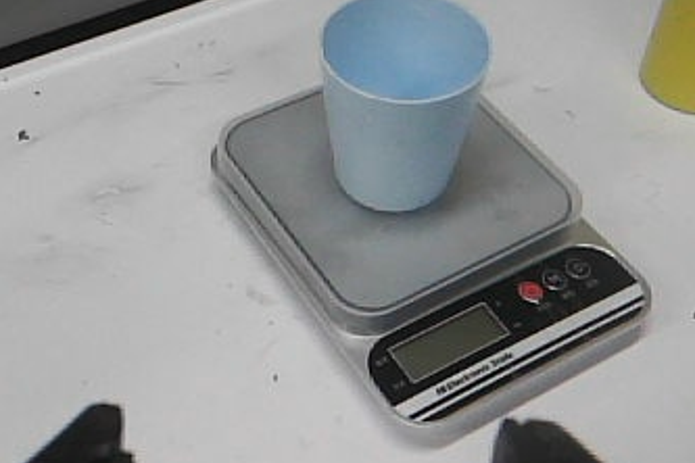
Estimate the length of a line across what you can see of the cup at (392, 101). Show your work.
True size ≈ 6.6 cm
Endpoints: (324, 101), (476, 101)
Size in the image = 476 - 324 = 152 px
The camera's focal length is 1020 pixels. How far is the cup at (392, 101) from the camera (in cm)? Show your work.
Distance from the camera = focal length × true size / size in the image = 1020 × 6.6 / 152 = 44.3 cm
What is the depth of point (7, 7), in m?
0.589
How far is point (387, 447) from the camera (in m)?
0.451
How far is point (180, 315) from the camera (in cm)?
49.7
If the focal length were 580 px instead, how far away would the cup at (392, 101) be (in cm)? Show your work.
Distance from the camera = focal length × true size / size in the image = 580 × 6.6 / 152 = 25.2 cm
